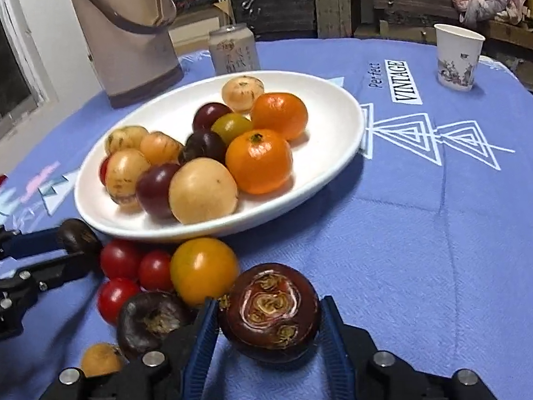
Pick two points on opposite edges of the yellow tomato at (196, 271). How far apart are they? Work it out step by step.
Physical size ≈ 3.5 cm
Opposite edges: (171, 281), (235, 257)
Size in the image = √((235 - 171)² + (281 - 257)²) = 68 px
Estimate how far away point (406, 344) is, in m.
0.122
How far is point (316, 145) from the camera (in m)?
0.227
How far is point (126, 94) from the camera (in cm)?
42.7
